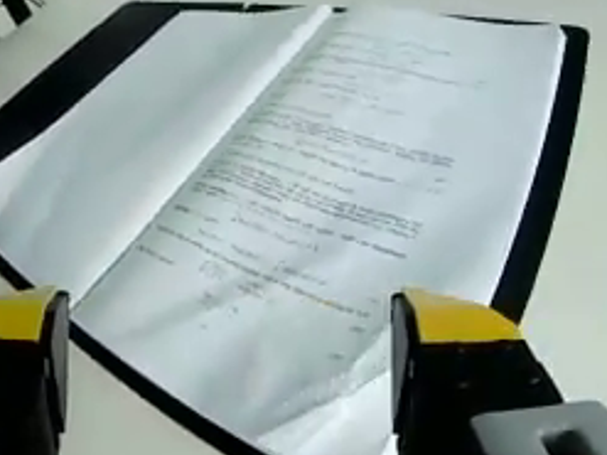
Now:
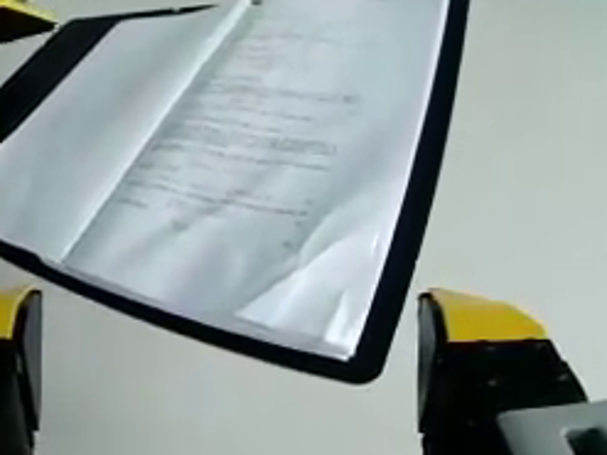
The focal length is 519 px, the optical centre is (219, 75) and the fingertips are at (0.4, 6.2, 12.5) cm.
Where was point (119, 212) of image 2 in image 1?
[141, 266]
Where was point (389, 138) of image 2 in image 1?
[482, 220]
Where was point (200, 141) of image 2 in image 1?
[250, 189]
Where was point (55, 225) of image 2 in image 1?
[70, 262]
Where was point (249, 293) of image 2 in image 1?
[277, 416]
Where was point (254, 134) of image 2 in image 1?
[318, 190]
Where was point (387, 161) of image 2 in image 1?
[476, 250]
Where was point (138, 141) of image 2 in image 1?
[180, 172]
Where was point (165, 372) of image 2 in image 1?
out of view
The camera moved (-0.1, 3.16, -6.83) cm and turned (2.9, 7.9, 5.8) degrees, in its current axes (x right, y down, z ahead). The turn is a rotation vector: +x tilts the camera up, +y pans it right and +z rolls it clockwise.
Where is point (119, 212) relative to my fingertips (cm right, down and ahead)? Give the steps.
Match in image 1: (141, 266)
Lens distortion: small
Corrected for the turn = (141, 266) rotated by (-2.9, -7.9, -5.8) degrees = (86, 313)
Parallax in y = 313 − 212 = 101 px
Pixels from centre = 313 − 75 = 238 px
Depth = (focal length × move down − pixels from centre × move ahead) / parallax = (519 × 3.16 − 238 × (-6.83)) / 101 = (1640.04 − (-1625.54)) / 101 = 3265.58 / 101 = 32.3 cm
Right of the camera ≈ -6.5 cm
Down from the camera ≈ 8.9 cm
Offset = (right, down, depth) − fingertips = (-6.5, 8.9, 32.3) − (0.4, 6.2, 12.5) = (-6.9, 2.7, 19.8) cm
Between the fingers? no
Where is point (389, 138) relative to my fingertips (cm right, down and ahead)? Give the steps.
Match in image 1: (482, 220)
Lens distortion: too large to triangulate
Depth ≈ 28.7 cm
Right of the camera ≈ 9.8 cm
Down from the camera ≈ 3.7 cm
Offset = (right, down, depth) − fingertips = (9.8, 3.7, 28.7) − (0.4, 6.2, 12.5) = (9.4, -2.5, 16.2) cm
Between the fingers? no
